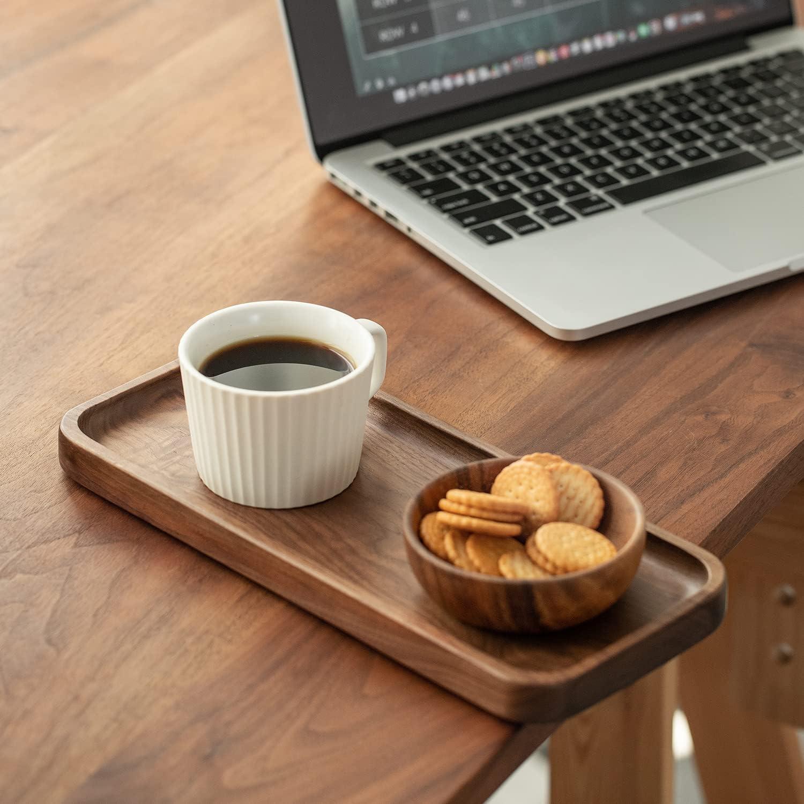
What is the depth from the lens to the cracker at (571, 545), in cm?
110.8
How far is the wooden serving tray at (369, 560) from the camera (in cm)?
115.8
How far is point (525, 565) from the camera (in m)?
1.10
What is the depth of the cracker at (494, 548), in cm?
111.3
